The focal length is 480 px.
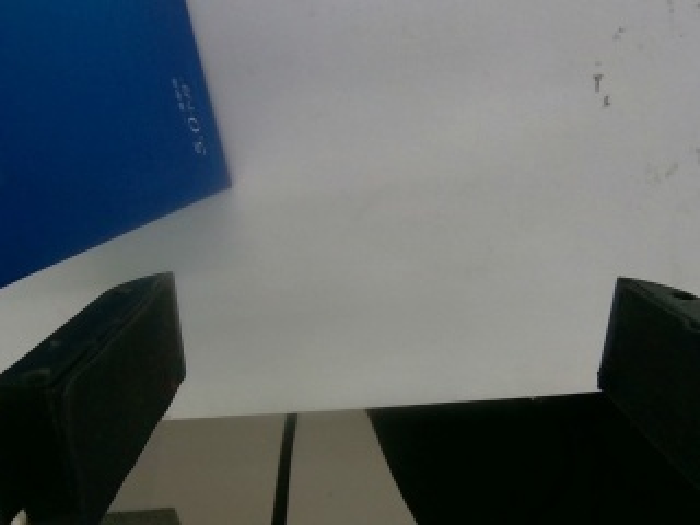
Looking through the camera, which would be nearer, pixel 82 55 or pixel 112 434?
pixel 112 434

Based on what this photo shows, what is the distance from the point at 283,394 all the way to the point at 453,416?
0.363 ft

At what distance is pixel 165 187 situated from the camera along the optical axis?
0.588ft

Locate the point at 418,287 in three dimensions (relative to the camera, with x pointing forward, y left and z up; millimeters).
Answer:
(255, -37, -13)

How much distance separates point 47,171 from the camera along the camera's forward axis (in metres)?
0.121

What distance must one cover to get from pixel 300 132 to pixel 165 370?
6.64 inches

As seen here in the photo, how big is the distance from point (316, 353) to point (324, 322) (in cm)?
2.0

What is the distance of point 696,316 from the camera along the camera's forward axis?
0.247ft

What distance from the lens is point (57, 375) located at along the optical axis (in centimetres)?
6.0

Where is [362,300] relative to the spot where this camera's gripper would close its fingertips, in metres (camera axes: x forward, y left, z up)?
(0.148, 0.002, -0.014)

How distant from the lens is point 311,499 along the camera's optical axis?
1188mm

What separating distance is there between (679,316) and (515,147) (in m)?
0.166

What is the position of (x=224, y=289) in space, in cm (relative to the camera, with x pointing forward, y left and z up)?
(26.7, 7.1, -1.5)

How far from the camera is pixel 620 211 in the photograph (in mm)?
232

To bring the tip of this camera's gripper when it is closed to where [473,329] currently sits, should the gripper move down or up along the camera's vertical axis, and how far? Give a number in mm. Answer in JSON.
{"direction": "down", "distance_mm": 30}

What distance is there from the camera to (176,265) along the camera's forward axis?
0.265 metres

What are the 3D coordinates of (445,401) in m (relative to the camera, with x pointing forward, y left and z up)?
(0.275, -0.055, -0.081)

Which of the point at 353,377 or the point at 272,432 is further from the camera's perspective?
the point at 272,432

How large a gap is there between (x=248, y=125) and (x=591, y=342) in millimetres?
213

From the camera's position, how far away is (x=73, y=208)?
0.129 meters

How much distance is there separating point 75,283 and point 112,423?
0.240m

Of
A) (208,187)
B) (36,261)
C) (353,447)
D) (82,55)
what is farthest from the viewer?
(353,447)

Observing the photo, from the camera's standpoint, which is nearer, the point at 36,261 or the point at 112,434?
the point at 112,434

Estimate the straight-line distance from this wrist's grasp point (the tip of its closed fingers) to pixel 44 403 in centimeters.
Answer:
7.3

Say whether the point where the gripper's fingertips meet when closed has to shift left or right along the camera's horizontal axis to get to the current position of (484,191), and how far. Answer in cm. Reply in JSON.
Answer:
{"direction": "right", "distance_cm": 5.8}

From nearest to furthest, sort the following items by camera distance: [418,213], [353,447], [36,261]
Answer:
[36,261] → [418,213] → [353,447]

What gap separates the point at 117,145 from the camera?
6.00 inches
